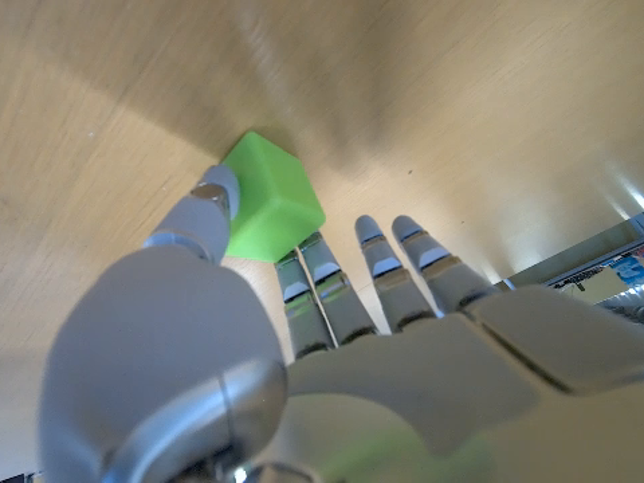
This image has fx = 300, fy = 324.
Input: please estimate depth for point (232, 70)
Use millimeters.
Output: About 104 mm.
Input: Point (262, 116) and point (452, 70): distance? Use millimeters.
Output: Close to 93 mm.
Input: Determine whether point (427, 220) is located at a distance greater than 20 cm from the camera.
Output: yes
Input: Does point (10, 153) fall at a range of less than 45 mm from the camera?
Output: no
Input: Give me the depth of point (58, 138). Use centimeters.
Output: Maybe 9.6 cm.
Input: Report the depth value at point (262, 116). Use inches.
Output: Approximately 4.9 in.
